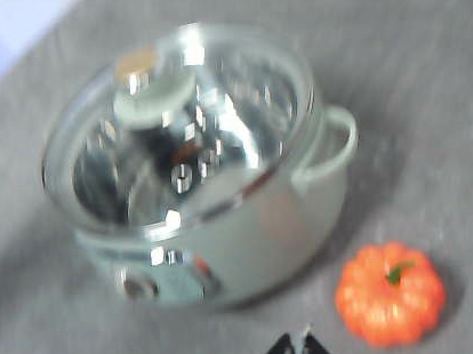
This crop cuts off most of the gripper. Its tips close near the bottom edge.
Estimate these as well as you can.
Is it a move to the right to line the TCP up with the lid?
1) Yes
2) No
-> 2)
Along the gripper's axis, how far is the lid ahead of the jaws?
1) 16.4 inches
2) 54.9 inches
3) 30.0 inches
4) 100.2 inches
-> 1)
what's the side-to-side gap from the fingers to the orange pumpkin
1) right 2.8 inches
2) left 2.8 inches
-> 1)
